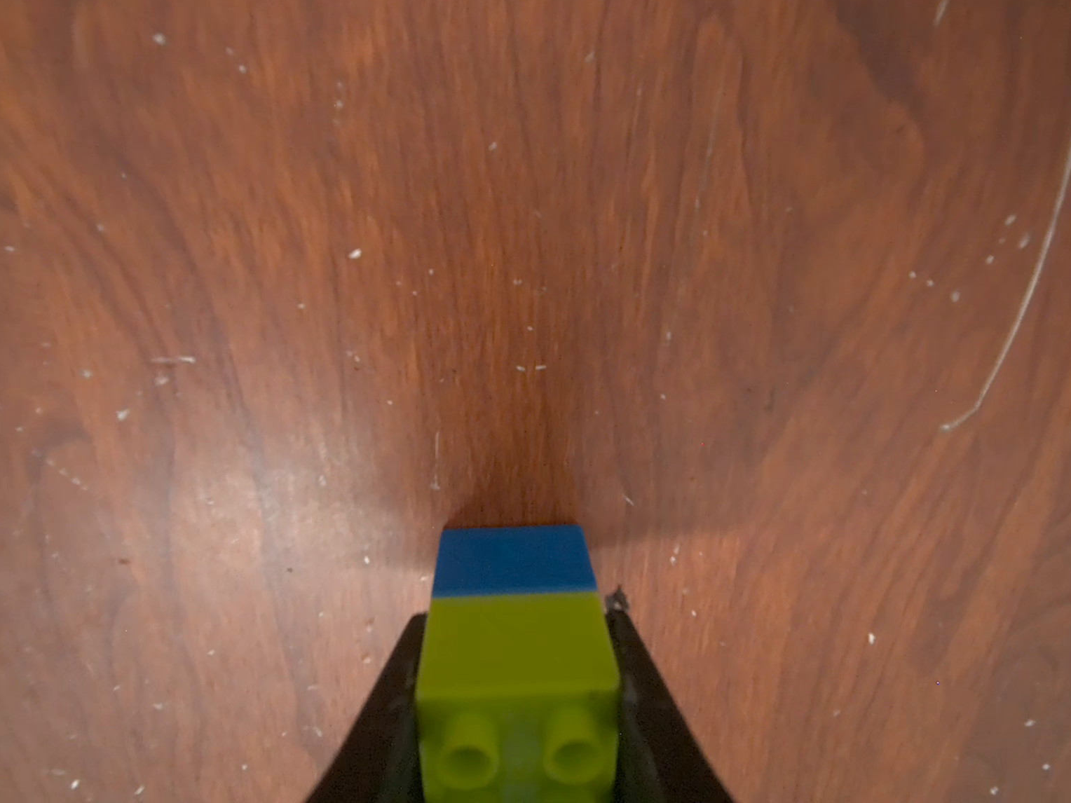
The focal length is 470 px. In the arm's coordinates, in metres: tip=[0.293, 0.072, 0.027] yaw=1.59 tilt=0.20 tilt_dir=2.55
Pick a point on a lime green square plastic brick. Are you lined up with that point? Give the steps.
Lime green square plastic brick: at (516, 673)
Spot straight below the gripper: (535, 647)
Gap right in the picture ≈ -0.006 m
Gap up in the picture ≈ 0.017 m, after correcting for the viewing angle (in raw pixels, the point is below the landing spot)
Picture right, in the arm's axes = (cos(yaw), sin(yaw)) = (cos(1.59), sin(1.59)) = (-0.019, 1.000)
Picture up, in the arm's axes = (-sin(yaw), cos(yaw)) = (-1.000, -0.019)
Move = gap right × picture right + gap up × picture up = -0.006 × (-0.019, 1.000) + 0.017 × (-1.000, -0.019) = (-0.017, -0.006) m
Goal = tip + move = (0.293, 0.072) + (-0.017, -0.006) = (0.276, 0.066) m
Length of the move = √((-0.017)² + (-0.006)²) = 0.018 m
Lined up (within 0.02 m)? 0.018 < 0.02, so yes
